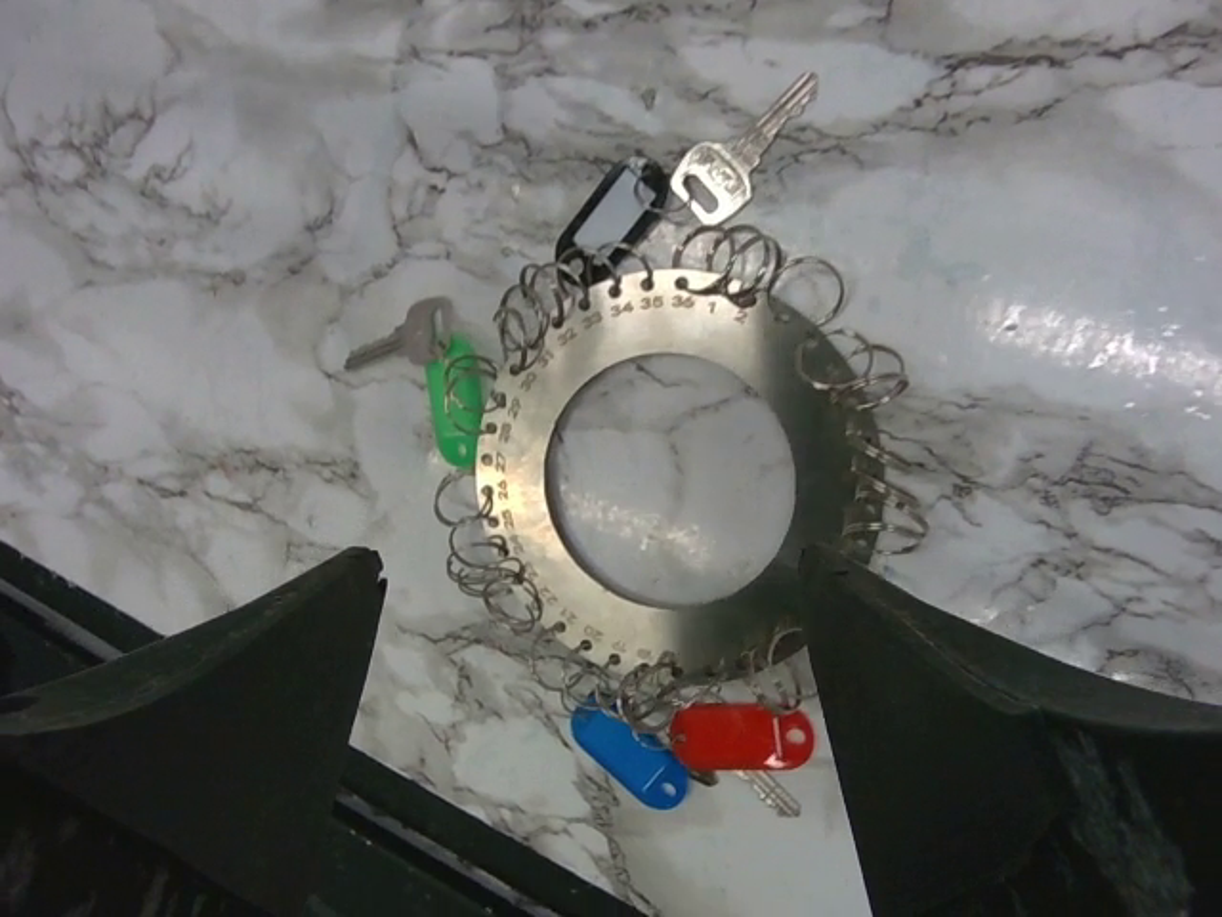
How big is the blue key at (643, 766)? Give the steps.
Real size ≈ 4.7 cm
Edge pixels: (580, 711), (682, 800)
Size in the image = √((682 - 580)² + (800 - 711)²) = 135 px
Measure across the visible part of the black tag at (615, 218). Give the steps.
Real size ≈ 4.2 cm
Edge pixels: (579, 267), (658, 163)
Size in the image = √((658 - 579)² + (267 - 163)²) = 131 px
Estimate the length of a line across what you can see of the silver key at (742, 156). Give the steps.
Real size ≈ 4.6 cm
Edge pixels: (686, 202), (808, 104)
Size in the image = √((808 - 686)² + (202 - 104)²) = 156 px
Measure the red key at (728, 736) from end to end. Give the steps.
Real size ≈ 4.8 cm
Edge pixels: (671, 738), (814, 735)
Size in the image = √((814 - 671)² + (738 - 735)²) = 143 px
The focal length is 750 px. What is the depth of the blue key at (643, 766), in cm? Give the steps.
Depth = focal length · real size / size in the image = 750 · 4.7 / 135 = 26.1 cm
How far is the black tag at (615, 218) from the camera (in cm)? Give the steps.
Depth = focal length · real size / size in the image = 750 · 4.2 / 131 = 24.0 cm
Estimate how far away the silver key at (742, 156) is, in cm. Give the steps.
Depth = focal length · real size / size in the image = 750 · 4.6 / 156 = 22.1 cm
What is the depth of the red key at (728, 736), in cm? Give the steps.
Depth = focal length · real size / size in the image = 750 · 4.8 / 143 = 25.2 cm
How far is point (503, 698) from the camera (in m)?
0.288
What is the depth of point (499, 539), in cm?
27.5
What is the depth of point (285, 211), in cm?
29.8
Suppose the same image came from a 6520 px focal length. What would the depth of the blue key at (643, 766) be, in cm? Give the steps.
Depth = focal length · real size / size in the image = 6520 · 4.7 / 135 = 227.0 cm
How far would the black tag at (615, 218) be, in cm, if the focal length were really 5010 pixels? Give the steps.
Depth = focal length · real size / size in the image = 5010 · 4.2 / 131 = 160.6 cm
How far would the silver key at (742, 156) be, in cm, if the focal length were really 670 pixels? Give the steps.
Depth = focal length · real size / size in the image = 670 · 4.6 / 156 = 19.8 cm
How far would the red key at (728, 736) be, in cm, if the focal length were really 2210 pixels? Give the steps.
Depth = focal length · real size / size in the image = 2210 · 4.8 / 143 = 74.2 cm
